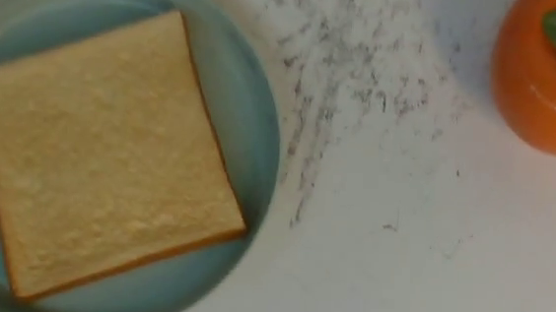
Query: So how far away from us is the surface at (x=113, y=63) in this picture? No need to be exact.
Result: It's about 18 inches away.
Query: Where along the depth axis is the surface at (x=157, y=16), counting from the camera? No need to be exact.
Result: It's about 18 inches away.
Query: Has the surface at (x=218, y=273) got more than 20 inches of space between it and the camera?
Result: No
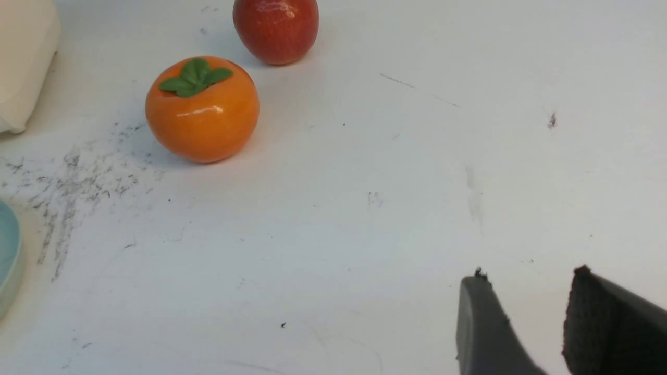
Query: So how far away from us is the surface at (x=229, y=138) in this picture? No need to be exact.
Result: It's about 13 inches away.
Query: Where along the depth axis is the surface at (x=88, y=33), counting from the camera? No need to be exact.
Result: It's about 23 inches away.
Query: Has the surface at (x=312, y=125) got more than 8 inches of space between it and the camera?
Result: Yes
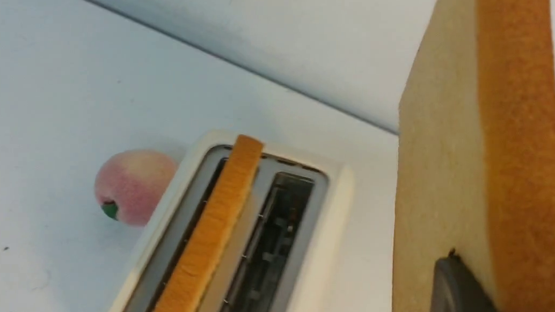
Query: So how far away from us is the surface at (x=237, y=68) in this picture? No need to be exact.
Result: It's about 25 inches away.
Query: Where along the depth axis is the surface at (x=386, y=47), counting from the camera? No need to be exact.
Result: It's about 19 inches away.
Query: Has the surface at (x=122, y=138) got more than 10 inches of space between it and the camera?
Result: Yes
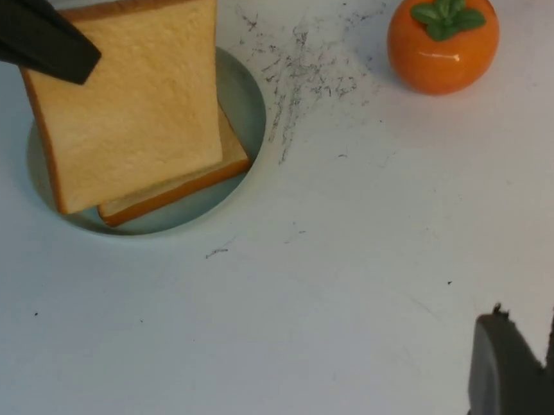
Query: So how far away from us is the surface at (x=336, y=344) in this picture? No need to be exact.
Result: It's about 15 inches away.
Query: Where along the depth axis is the surface at (x=318, y=84), counting from the camera? No need to be exact.
Result: It's about 19 inches away.
Query: Has the surface at (x=305, y=292) got more than 30 inches of space between it and the camera?
Result: No
